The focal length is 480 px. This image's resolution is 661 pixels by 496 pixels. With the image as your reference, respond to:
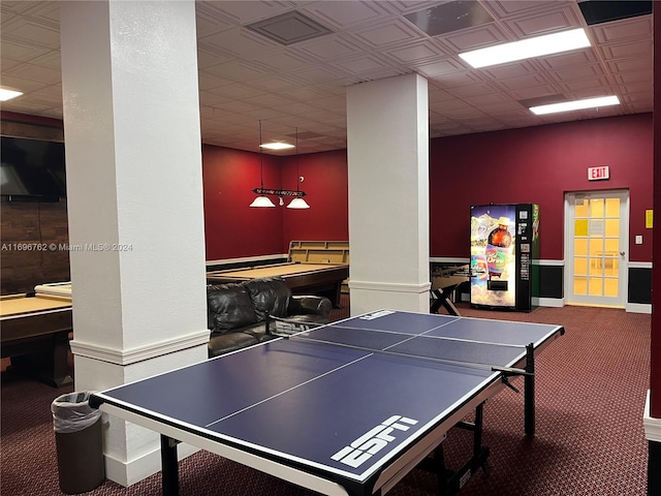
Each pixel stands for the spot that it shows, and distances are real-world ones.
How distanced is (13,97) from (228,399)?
566 cm

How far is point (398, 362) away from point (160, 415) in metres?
1.17

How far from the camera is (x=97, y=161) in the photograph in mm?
2760

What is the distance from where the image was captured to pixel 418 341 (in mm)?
2924

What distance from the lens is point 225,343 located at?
4.55 metres

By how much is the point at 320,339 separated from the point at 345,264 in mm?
6758

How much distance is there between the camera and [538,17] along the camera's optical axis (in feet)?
12.5

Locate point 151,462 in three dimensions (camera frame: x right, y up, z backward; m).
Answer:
(-1.10, -1.32, -2.97)

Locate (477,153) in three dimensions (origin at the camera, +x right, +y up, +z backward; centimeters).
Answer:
(270, 173, -886)

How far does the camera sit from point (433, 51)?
4496 mm

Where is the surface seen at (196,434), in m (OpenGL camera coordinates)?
(-0.46, -0.65, -1.67)

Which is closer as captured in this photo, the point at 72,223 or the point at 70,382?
the point at 72,223

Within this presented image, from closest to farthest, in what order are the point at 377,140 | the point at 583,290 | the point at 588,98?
the point at 377,140, the point at 588,98, the point at 583,290

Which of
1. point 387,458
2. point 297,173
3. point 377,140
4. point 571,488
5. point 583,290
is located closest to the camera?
point 387,458

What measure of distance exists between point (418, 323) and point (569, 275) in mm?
6077

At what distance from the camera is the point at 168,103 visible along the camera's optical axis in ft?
9.69

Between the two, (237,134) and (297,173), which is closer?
(237,134)

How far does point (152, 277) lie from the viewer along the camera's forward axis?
2893 mm

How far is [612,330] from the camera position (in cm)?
659

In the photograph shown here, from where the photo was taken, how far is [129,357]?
2.76m

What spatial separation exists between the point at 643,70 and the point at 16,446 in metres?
6.82

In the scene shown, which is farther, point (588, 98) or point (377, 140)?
point (588, 98)

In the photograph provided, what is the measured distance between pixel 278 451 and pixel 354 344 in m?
1.37
